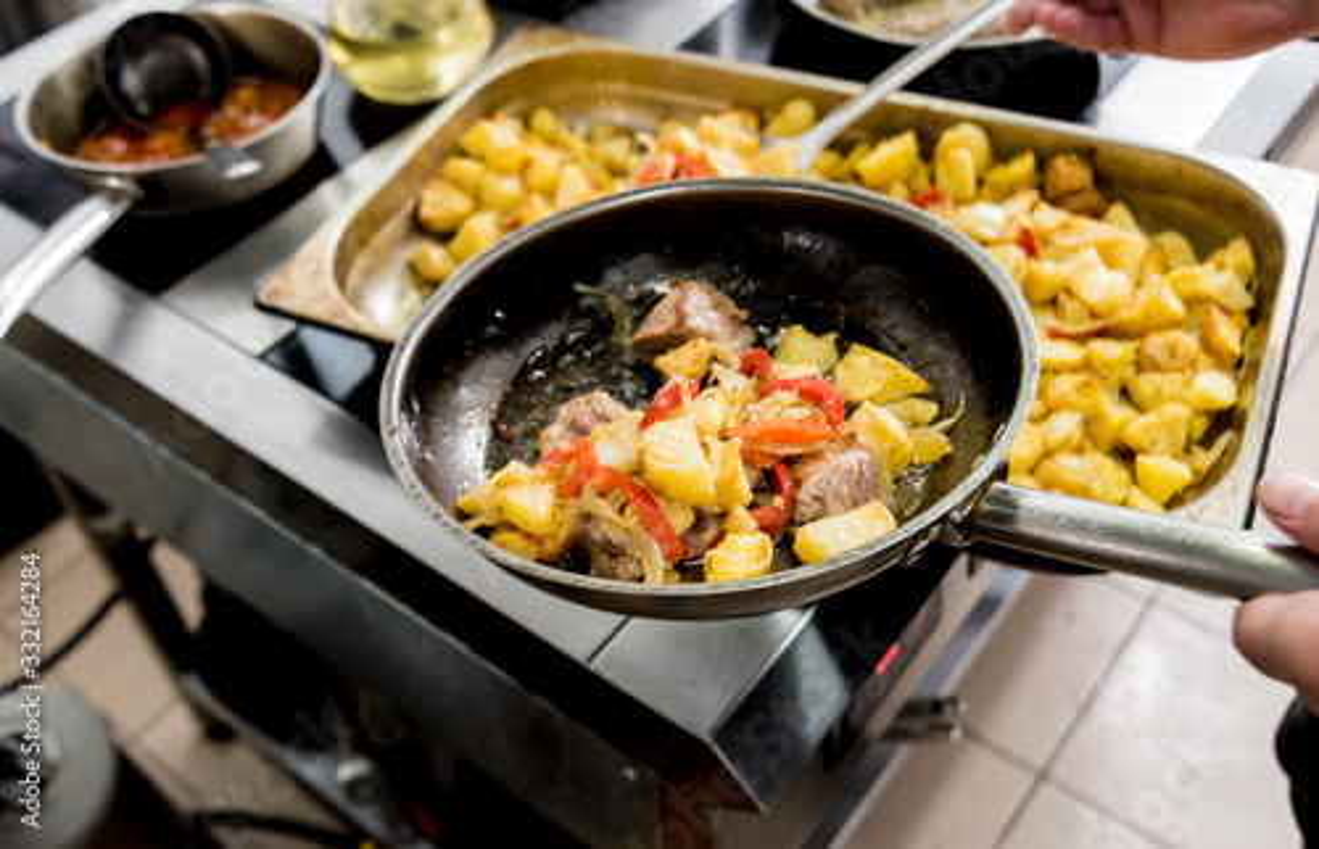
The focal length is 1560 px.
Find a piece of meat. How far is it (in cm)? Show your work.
Pixel: (695, 320)
Edge pixels: (637, 330), (745, 317)
Size in pixels = √((745 - 637)² + (330 - 317)²) = 109 px
Physical size ≈ 5.1 cm
Depth = focal length · physical size / size in pixels = 1560 · 5.1 / 109 = 73.0 cm
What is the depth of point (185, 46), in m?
0.969
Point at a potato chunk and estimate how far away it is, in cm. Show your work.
Pixel: (874, 378)
Edge pixels: (834, 370), (927, 386)
Size in pixels = √((927 - 834)² + (386 - 370)²) = 94 px
Physical size ≈ 4.2 cm
Depth = focal length · physical size / size in pixels = 1560 · 4.2 / 94 = 69.7 cm
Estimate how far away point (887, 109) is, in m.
0.906
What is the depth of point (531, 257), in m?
0.727
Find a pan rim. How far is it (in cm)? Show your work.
Pixel: (729, 589)
Edge pixels: (381, 431), (1035, 383)
Size in pixels = √((1035 - 381)² + (431 - 383)²) = 656 px
Physical size ≈ 24.6 cm
Depth = focal length · physical size / size in pixels = 1560 · 24.6 / 656 = 58.5 cm
